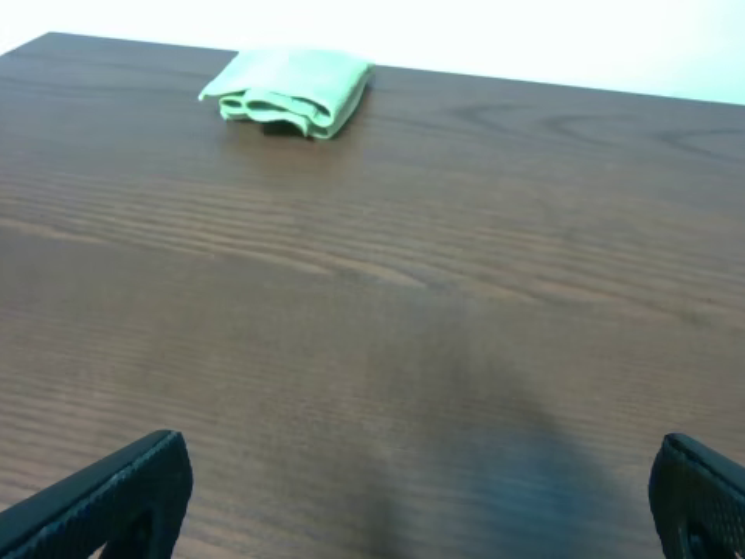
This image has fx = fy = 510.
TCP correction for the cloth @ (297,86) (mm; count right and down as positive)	(-105, -31)
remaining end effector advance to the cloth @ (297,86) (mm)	399
